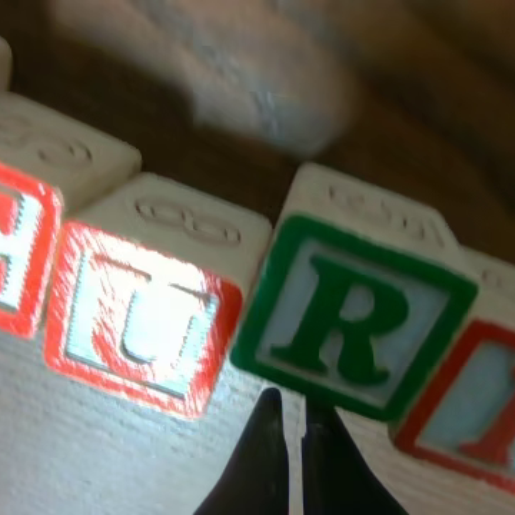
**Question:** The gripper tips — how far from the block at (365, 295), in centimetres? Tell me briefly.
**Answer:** My estimate: 4.2 cm.

